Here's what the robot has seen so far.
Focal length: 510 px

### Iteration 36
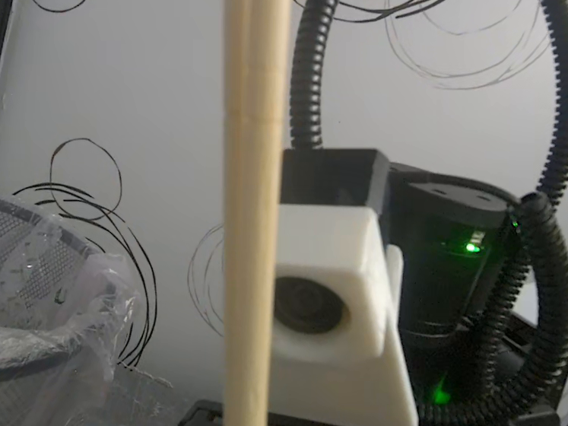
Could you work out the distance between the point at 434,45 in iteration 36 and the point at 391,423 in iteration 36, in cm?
60.0 cm

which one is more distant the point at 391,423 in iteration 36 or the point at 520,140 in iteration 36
the point at 520,140 in iteration 36


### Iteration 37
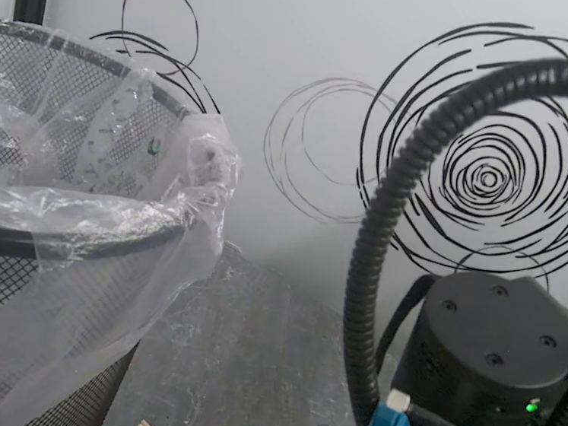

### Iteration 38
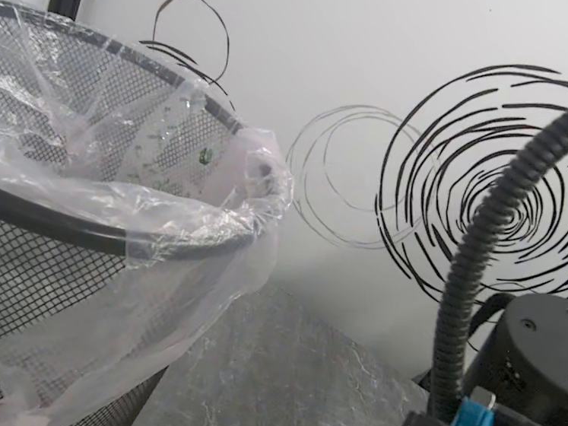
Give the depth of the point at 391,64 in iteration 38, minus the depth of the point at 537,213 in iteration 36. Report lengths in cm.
51.7 cm

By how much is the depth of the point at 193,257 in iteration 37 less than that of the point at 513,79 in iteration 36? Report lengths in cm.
40.3 cm


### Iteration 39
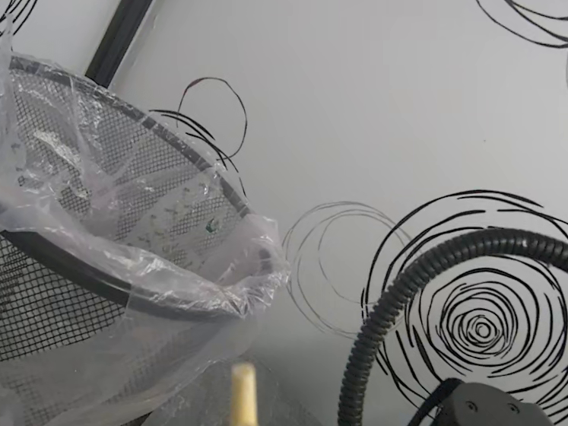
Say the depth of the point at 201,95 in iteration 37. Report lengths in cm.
73.2 cm

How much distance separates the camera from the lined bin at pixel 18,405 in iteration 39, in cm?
24.1 cm

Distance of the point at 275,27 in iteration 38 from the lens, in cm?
69.2 cm

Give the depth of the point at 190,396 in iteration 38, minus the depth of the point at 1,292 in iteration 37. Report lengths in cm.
31.5 cm

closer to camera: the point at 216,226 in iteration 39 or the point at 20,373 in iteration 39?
the point at 20,373 in iteration 39

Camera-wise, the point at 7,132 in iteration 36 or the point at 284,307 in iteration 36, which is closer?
the point at 284,307 in iteration 36

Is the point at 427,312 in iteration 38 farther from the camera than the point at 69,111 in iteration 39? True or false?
true

